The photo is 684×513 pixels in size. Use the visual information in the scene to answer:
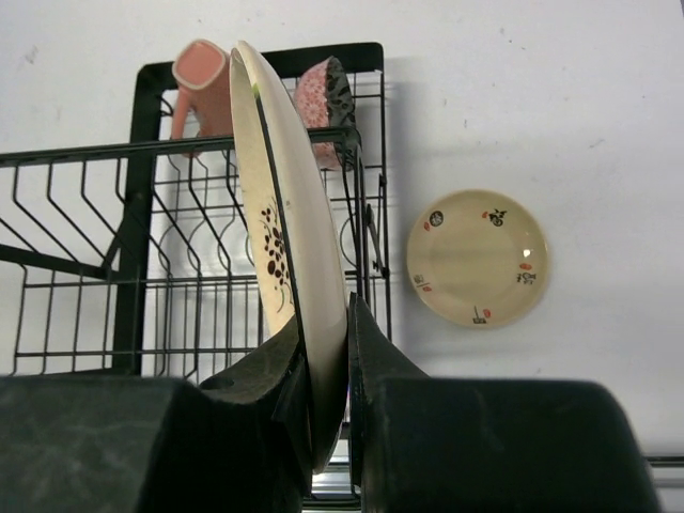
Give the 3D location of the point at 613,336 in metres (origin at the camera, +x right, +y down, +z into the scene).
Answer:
(0.279, 0.086, 0.440)

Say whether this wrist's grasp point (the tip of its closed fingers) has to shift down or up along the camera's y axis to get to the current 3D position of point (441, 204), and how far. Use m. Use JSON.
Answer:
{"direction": "up", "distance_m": 0.075}

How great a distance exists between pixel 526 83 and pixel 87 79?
0.58m

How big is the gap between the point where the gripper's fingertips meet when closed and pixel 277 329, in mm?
76

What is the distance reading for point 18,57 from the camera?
1.930 feet

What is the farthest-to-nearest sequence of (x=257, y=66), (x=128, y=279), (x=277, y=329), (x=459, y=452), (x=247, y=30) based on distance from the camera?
(x=247, y=30), (x=128, y=279), (x=277, y=329), (x=257, y=66), (x=459, y=452)

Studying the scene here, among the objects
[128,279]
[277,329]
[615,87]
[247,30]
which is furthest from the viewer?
[247,30]

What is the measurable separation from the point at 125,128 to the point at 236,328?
30.9 cm

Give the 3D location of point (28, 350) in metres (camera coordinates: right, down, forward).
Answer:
(-0.391, 0.116, 0.503)

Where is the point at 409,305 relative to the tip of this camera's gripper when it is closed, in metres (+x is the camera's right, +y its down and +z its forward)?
(0.071, 0.038, 0.319)

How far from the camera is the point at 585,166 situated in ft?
1.57

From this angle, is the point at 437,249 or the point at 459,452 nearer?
the point at 459,452

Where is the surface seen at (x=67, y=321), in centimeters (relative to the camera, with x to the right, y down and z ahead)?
(-34.4, 8.1, 50.6)

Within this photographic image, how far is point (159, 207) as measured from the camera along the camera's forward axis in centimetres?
50.4

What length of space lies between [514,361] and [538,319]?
0.173ft

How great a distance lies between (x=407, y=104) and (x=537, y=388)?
0.52 m

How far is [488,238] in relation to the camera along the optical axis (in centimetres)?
46.9

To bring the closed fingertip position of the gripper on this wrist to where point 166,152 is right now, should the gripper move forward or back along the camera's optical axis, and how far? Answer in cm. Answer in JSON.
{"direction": "forward", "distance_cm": 11.4}

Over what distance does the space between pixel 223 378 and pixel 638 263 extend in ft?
1.66

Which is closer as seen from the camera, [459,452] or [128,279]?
[459,452]

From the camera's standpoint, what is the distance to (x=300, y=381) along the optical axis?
7.6cm

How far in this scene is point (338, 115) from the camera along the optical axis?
1.611 ft

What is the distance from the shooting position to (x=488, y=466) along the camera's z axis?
30 millimetres

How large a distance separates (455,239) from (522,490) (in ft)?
1.50

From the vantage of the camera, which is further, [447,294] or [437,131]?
[437,131]

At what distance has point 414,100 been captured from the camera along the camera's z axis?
1.687ft

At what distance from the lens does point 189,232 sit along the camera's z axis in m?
0.50
